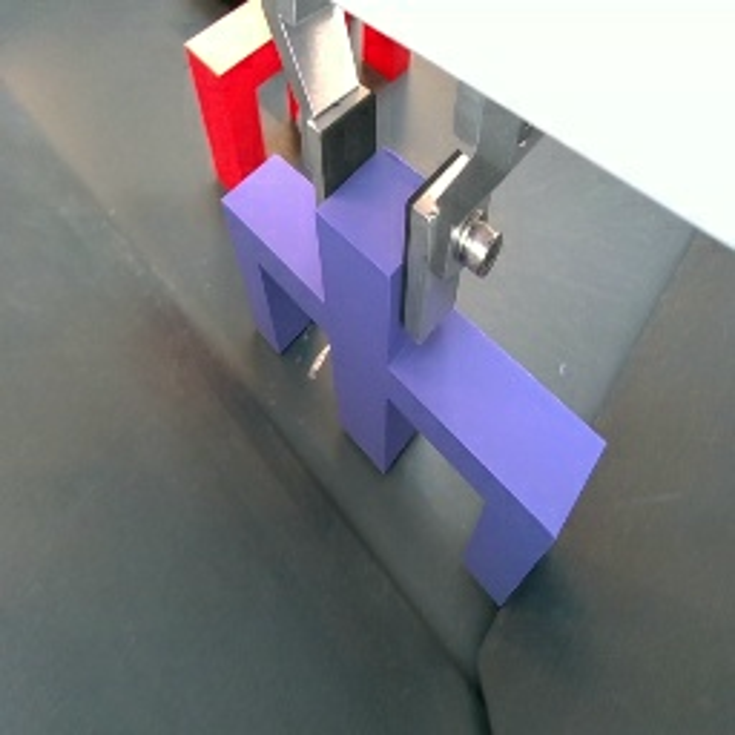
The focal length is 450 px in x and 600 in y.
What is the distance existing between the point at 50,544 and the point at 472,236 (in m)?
0.123

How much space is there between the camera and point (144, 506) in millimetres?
139

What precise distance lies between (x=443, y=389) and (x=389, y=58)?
0.247 meters

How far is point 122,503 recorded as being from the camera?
0.443ft

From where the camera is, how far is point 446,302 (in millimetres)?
135

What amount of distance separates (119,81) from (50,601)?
312mm

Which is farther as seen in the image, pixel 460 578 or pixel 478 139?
pixel 460 578

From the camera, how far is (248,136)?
0.251 metres

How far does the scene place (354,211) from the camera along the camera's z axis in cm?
12.9

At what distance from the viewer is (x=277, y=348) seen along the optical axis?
0.756 ft

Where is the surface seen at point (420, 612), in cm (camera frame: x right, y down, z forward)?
(2.6, 7.8, 18.8)

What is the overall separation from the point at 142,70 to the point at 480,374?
321 mm

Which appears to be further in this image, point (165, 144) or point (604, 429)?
point (165, 144)

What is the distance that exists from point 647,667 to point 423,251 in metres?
0.117

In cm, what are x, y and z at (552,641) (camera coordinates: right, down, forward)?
(6.9, 7.3, 15.8)

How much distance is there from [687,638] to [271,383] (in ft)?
0.594

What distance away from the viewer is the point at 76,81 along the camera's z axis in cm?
32.4

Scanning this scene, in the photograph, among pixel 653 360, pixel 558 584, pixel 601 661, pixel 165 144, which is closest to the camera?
pixel 601 661

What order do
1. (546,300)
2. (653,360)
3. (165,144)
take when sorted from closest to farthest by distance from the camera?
1. (653,360)
2. (546,300)
3. (165,144)

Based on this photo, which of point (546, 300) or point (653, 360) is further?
point (546, 300)

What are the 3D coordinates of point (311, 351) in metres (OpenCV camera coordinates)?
(-0.025, -0.006, 0.236)

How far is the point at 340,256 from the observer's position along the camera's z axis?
132 millimetres

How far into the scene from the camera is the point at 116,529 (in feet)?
0.420
